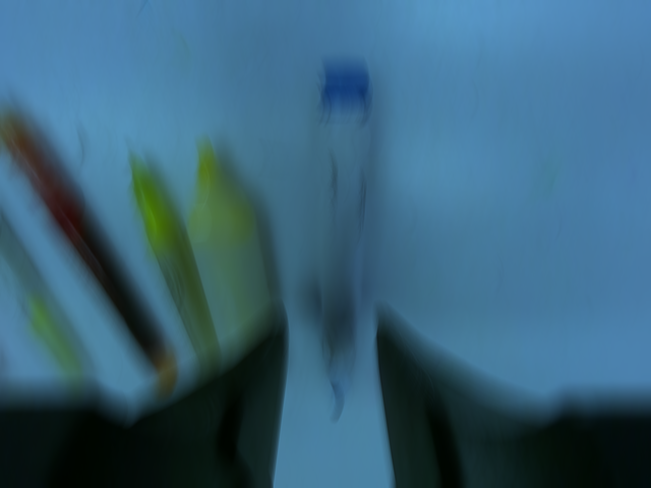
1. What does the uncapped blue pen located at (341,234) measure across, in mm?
14 millimeters.
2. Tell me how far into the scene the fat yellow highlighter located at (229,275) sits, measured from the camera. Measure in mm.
138 millimeters.
